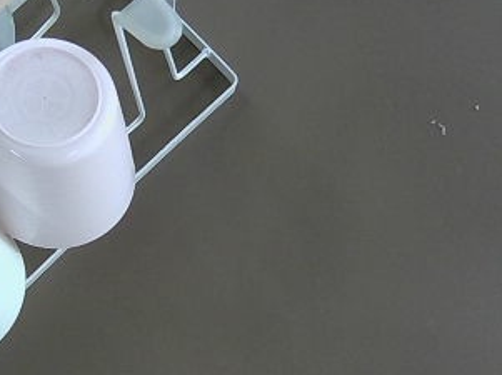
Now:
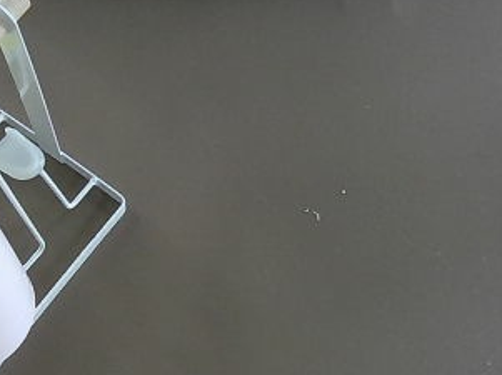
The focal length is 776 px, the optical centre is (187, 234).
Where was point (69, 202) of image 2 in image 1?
[177, 72]
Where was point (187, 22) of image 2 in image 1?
out of view
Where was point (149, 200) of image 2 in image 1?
[261, 84]
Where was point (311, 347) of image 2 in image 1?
[409, 271]
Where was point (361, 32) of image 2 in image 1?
out of view
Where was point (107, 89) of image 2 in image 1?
out of view
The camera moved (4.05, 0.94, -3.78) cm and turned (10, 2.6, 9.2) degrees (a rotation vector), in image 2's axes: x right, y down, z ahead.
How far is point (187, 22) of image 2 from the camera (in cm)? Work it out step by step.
Match in image 1: out of view, so can't triangulate
Estimated depth: about 55.8 cm
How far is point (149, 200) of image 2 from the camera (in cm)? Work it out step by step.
Match in image 1: (261, 84)
Lens distortion: small
Corrected for the turn = (261, 84) rotated by (-10, -2.6, -9.2) degrees = (211, 214)
Shift in x = 211 - 149 = 62 px
Pixels from centre = 211 - 187 = 24 px
Depth = (focal length * move right - pixels from centre * move ahead) / shift = (776 * 4.05 - 24 * (-3.78)) / 62 = (3142.8 - (-90.72)) / 62 = 3233.52 / 62 = 52.2 cm
